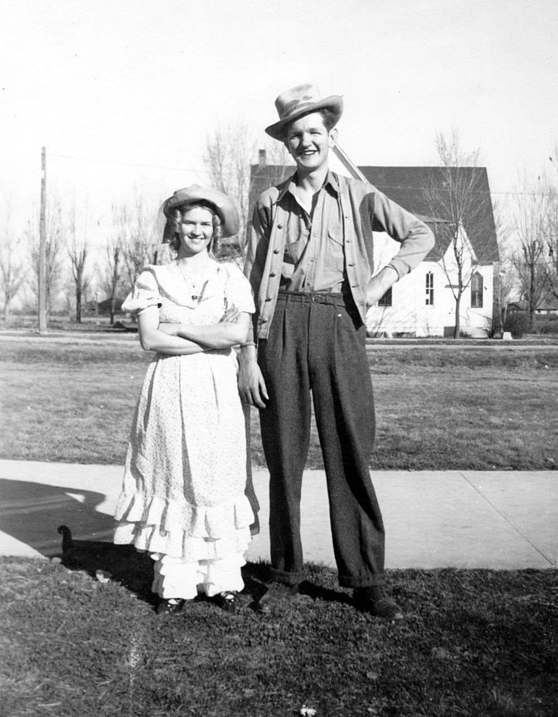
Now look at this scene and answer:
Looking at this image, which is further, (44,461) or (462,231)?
(462,231)

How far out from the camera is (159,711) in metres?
2.60

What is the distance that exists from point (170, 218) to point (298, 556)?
160 cm

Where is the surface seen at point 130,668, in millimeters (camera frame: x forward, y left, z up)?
(2902, 532, -1111)

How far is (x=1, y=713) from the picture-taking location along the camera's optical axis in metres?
2.54

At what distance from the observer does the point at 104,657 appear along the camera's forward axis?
117 inches

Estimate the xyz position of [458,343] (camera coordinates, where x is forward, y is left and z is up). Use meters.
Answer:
(23.66, -5.23, 0.43)

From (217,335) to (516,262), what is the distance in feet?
99.2

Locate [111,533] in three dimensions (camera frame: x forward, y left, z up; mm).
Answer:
(4512, 929, -976)

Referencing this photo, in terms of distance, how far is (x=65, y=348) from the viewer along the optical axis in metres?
18.0

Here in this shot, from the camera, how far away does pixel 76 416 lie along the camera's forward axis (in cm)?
918

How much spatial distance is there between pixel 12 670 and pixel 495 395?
9.66 metres

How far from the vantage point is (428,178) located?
32.1 m

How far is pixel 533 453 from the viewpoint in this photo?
6906mm

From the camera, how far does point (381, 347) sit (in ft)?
67.1

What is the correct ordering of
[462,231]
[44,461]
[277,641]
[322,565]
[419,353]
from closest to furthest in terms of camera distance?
[277,641] → [322,565] → [44,461] → [419,353] → [462,231]

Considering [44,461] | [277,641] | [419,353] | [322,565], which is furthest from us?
[419,353]

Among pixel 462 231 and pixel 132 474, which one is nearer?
pixel 132 474

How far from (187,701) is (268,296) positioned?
1.70m

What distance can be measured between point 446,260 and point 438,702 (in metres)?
30.4

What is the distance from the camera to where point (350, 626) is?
130 inches

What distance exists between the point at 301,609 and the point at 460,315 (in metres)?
30.9

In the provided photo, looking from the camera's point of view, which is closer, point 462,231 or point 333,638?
point 333,638
